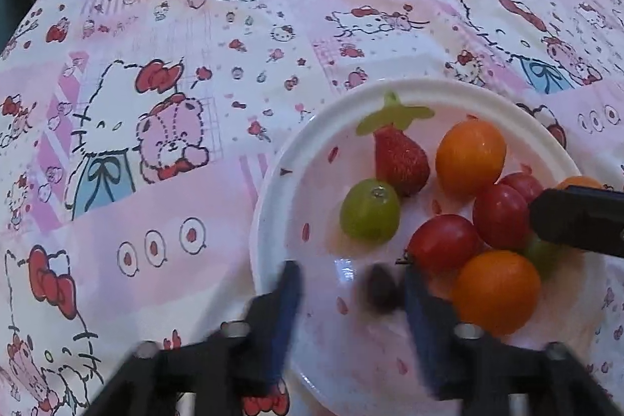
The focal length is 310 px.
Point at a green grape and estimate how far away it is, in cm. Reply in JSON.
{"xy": [369, 211], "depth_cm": 13.9}
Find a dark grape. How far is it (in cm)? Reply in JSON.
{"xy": [380, 289], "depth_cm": 14.4}
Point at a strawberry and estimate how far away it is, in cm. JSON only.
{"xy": [398, 160], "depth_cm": 15.3}
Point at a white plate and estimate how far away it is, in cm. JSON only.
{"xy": [273, 193], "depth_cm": 14.1}
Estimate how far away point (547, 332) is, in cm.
13.5
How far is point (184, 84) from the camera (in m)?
0.170
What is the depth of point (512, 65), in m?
0.198
